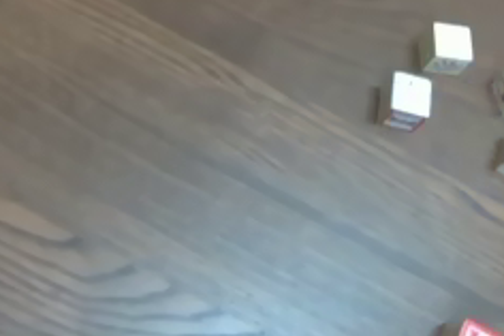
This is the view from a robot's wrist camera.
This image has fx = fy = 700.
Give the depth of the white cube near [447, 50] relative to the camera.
About 20.5 in.

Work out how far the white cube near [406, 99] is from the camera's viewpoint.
Estimated at 19.6 in.

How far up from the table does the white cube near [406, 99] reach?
I'd say 1.2 in.

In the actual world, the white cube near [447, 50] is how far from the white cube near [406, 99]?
Around 2.2 in, point to point.

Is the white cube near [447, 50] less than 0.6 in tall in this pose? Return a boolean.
false

